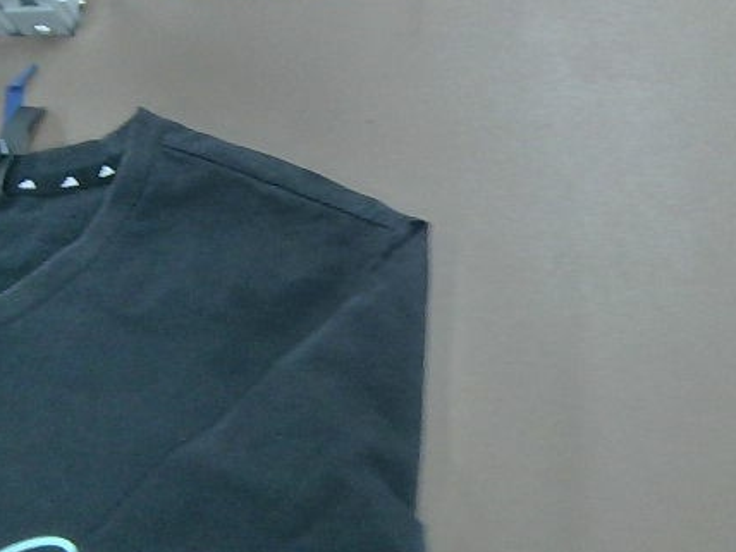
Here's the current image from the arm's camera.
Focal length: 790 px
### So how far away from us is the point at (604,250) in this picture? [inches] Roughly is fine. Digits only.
14

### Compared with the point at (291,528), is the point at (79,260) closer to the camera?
No

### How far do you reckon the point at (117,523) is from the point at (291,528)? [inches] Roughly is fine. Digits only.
3

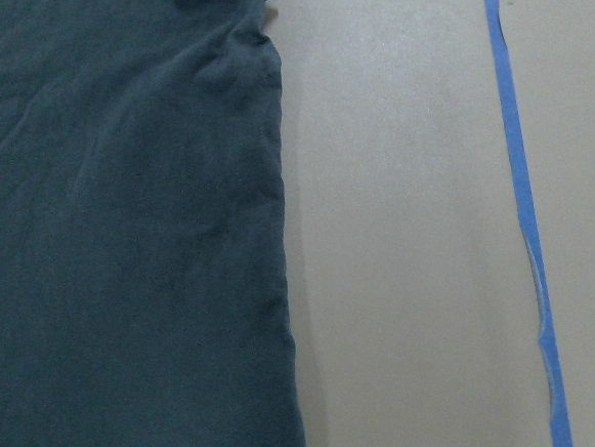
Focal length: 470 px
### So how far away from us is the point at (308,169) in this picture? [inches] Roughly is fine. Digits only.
12

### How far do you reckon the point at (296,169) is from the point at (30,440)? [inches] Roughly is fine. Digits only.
8

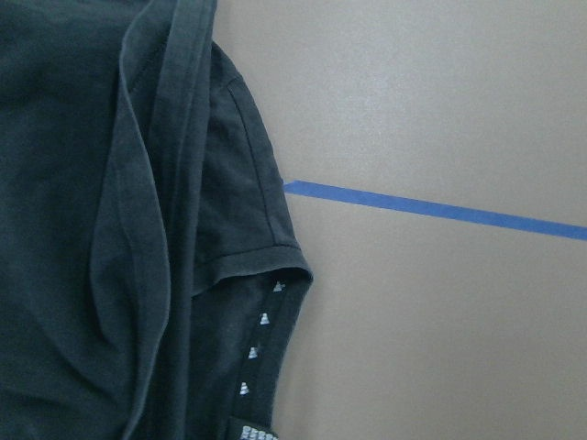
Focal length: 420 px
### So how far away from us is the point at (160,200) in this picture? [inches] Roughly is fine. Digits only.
10

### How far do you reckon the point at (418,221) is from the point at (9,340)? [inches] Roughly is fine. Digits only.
10

